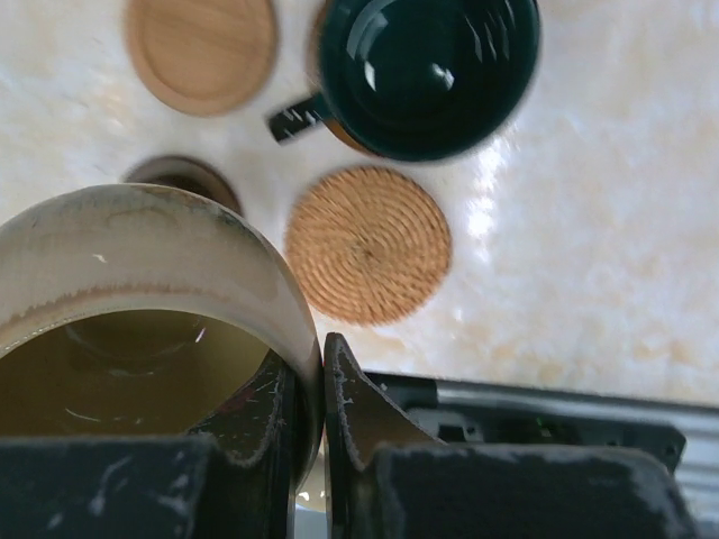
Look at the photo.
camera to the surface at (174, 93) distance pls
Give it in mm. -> 287
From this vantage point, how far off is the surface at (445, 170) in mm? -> 304
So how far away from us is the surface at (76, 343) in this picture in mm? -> 146
